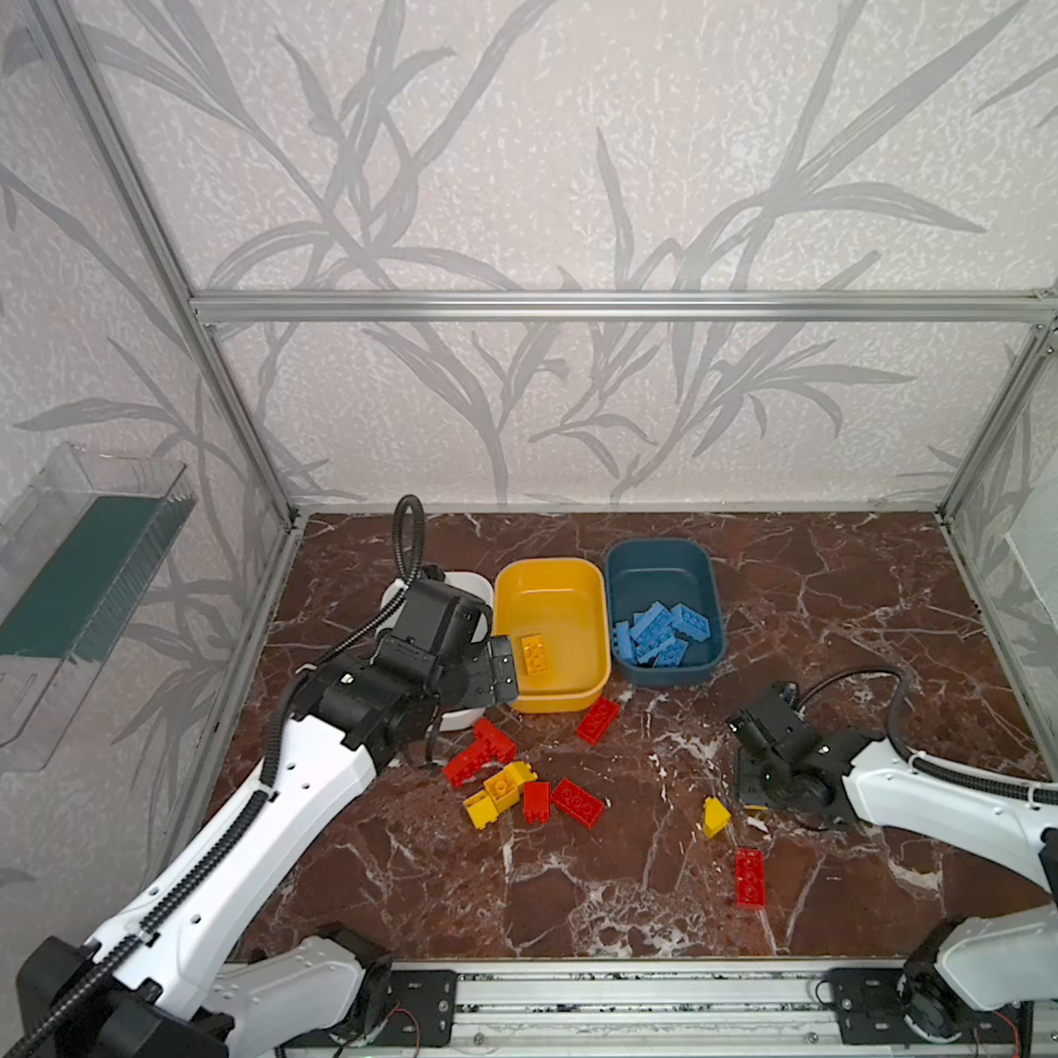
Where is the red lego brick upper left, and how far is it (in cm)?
(490, 745), 91.9 cm
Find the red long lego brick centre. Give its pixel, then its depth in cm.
(569, 796), 88.9 cm
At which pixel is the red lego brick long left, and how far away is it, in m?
(462, 767), 0.903 m
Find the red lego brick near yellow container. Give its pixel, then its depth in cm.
(604, 711), 96.1 cm
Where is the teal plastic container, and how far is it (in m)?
(642, 573), 1.132 m
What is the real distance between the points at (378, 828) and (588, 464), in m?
0.66
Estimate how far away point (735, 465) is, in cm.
121.1
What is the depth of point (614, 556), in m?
1.08
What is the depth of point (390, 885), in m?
0.84
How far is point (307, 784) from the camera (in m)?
0.47
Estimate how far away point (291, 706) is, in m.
0.51
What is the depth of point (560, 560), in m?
1.08
